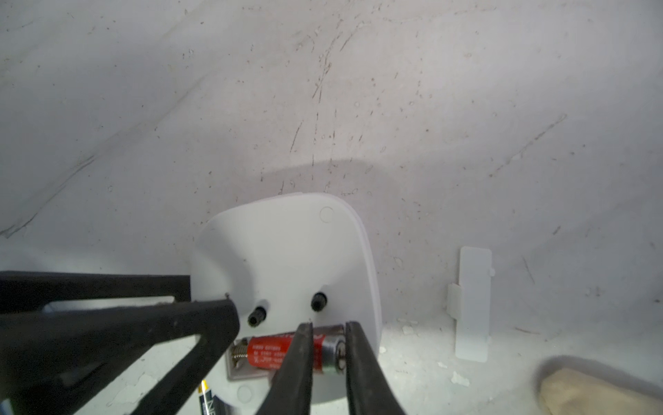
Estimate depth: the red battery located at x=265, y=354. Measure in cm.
10.3 centimetres
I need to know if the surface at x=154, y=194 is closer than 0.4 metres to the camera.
yes
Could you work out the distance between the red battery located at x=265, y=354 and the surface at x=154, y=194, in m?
0.134 metres
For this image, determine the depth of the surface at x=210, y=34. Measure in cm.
17.3 centimetres
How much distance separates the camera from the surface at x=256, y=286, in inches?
4.3 inches
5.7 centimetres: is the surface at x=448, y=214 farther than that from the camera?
yes
